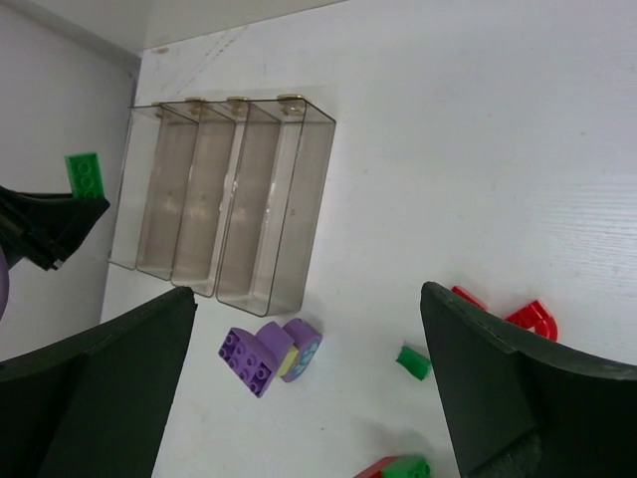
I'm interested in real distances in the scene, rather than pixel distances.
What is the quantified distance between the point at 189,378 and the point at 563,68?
0.550m

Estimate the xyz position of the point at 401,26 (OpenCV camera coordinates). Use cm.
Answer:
(8.5, -22.6, 40.9)

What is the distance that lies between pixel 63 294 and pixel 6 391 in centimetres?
76.5

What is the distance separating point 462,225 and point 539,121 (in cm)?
10.8

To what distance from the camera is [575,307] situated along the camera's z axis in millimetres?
306

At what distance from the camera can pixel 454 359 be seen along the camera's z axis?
11.2 cm

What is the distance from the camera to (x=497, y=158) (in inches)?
13.70

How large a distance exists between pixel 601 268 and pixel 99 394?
34.1 cm

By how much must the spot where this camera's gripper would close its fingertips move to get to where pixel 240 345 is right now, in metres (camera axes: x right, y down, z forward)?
(-0.068, 0.076, 0.213)

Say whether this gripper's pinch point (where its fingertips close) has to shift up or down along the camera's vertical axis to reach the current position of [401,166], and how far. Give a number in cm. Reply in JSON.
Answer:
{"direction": "up", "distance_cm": 9.5}

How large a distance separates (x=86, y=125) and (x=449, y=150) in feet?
2.176

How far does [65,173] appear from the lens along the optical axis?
68.9cm

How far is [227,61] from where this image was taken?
550 millimetres

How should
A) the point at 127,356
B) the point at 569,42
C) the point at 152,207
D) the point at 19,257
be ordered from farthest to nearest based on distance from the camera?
the point at 152,207 > the point at 19,257 > the point at 569,42 > the point at 127,356

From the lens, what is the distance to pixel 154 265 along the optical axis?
0.549 m

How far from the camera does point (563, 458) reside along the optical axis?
0.065 metres

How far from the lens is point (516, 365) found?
7.7 cm

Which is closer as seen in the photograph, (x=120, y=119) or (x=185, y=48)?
(x=185, y=48)

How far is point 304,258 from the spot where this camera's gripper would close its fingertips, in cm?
30.3

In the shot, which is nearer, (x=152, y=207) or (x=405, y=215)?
(x=405, y=215)

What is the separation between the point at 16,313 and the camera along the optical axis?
2.099ft

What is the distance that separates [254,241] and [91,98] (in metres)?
0.488

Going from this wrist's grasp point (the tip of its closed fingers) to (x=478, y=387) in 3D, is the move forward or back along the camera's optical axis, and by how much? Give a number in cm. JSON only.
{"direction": "back", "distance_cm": 5.4}

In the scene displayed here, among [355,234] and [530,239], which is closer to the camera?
[530,239]

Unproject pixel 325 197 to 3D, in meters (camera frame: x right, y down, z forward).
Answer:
(0.006, -0.049, 0.442)

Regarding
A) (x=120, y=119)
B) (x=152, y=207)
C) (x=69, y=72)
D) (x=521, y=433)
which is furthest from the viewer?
(x=120, y=119)

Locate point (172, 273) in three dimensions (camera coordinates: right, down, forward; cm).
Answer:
(-21.4, 4.6, 56.8)
